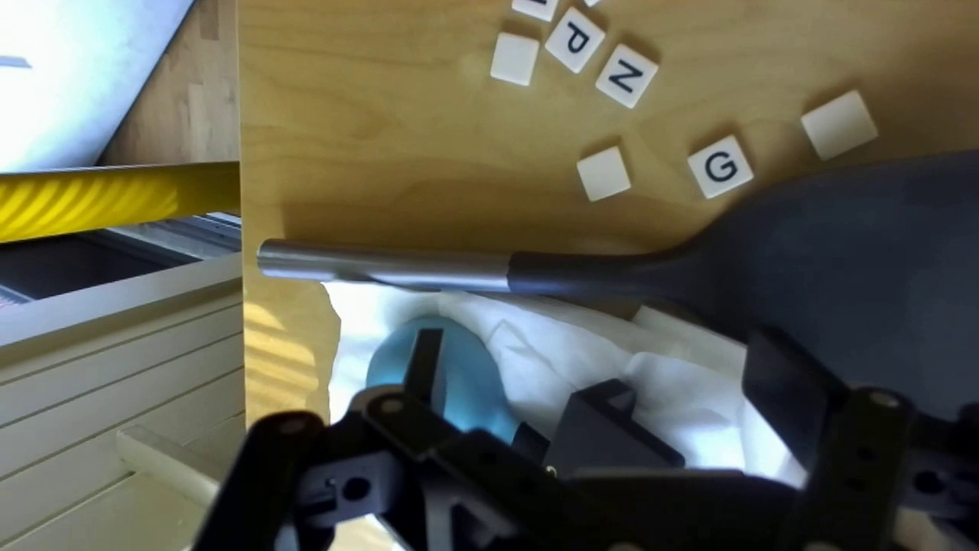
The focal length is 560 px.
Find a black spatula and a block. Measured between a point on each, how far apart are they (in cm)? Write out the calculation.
Black spatula: pixel (837, 261), depth ≈ 18.7 cm
Block: pixel (837, 123), depth ≈ 20.7 cm
Difference across the image ≈ 5.3 cm
Depth difference = 20.7 - 18.7 = 2.0 cm
Straight-line distance = √(difference across the image² + depth difference²) = √(5.3² + 2.0²) = 5.7 cm
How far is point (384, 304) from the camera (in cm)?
28.6
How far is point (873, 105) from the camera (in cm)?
20.1
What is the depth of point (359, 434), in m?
0.112
